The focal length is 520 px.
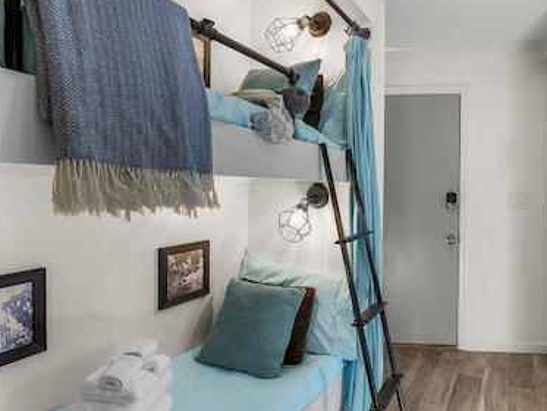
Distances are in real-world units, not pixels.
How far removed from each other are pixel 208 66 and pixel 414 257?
2590 millimetres

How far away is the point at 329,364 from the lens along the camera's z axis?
2370mm

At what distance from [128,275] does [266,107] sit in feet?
3.33

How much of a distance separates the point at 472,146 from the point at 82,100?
3921 mm

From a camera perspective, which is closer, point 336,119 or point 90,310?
point 90,310

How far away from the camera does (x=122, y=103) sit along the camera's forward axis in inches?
42.4

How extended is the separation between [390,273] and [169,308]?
7.96ft

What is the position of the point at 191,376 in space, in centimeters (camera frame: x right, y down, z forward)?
(-35, 73, 222)

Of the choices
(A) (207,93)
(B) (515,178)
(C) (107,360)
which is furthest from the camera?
(B) (515,178)

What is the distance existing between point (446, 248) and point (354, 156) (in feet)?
7.44

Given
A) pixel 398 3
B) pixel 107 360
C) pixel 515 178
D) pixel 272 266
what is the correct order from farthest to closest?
pixel 515 178 > pixel 398 3 > pixel 272 266 > pixel 107 360

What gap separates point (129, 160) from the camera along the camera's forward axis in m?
1.08

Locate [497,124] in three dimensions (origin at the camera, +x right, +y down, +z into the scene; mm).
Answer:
(1857, -675, 4279)

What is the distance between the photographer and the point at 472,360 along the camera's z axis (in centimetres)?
411

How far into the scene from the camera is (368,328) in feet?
8.19

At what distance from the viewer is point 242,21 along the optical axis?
119 inches

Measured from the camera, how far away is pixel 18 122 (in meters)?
0.91

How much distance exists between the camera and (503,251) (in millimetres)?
4305

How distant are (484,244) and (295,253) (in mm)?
2210

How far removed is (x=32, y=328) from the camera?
1.82 meters

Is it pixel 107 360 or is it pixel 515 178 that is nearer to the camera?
pixel 107 360

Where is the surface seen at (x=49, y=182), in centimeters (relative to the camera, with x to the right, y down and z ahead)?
(-82, -8, 189)

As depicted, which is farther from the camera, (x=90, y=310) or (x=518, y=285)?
(x=518, y=285)
